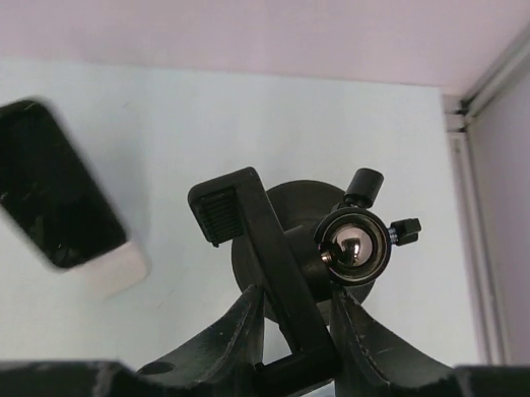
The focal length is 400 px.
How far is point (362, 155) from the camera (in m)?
0.52
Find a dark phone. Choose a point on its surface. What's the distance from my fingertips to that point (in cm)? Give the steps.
Where the fingertips would meet: at (297, 292), depth ≈ 14.9 cm
Dark phone: at (24, 159), depth ≈ 29.8 cm
Ahead = object depth − fingertip depth = 29.8 − 14.9 = 14.9 cm
Right of the fingertips ≈ -20.8 cm
Down from the fingertips ≈ -8.3 cm
Total distance = √(ahead² + right² + down²) = √(14.9² + (-20.8)² + (-8.3)²) = 26.9 cm
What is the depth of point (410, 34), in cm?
46.8
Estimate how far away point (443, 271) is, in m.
0.49
